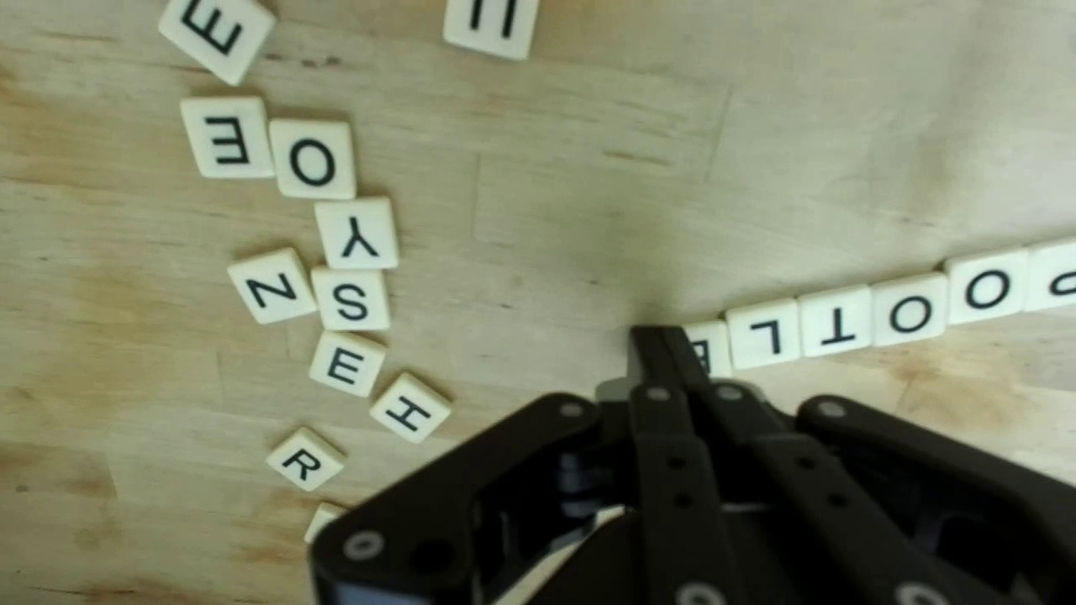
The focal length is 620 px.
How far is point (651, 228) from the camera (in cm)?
15.7
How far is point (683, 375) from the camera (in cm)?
13.9
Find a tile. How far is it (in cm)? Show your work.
Location: (266, 276)
Endpoints: (262, 255), (281, 320)
Size in the image = √((281 − 262)² + (320 − 255)²) = 68 px
Real size ≈ 1.9 cm
Distance = focal length × real size / size in the image = 620 × 1.9 / 68 = 17.3 cm
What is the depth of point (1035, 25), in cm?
13.2
